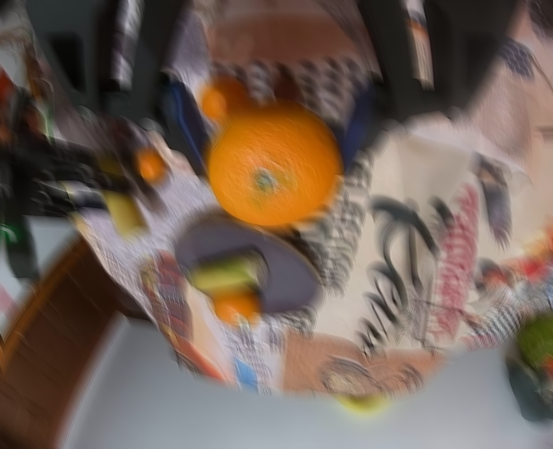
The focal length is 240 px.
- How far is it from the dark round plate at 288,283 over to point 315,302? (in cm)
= 4
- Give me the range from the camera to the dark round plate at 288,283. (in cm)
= 29
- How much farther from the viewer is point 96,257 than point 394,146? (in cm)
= 129
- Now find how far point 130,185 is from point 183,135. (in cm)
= 18
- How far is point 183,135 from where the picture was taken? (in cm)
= 8
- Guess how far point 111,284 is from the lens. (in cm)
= 163
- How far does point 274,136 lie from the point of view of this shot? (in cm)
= 9
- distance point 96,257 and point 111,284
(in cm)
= 30
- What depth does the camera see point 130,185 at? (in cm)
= 21
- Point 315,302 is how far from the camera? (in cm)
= 28
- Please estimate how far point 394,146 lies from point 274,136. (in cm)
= 14
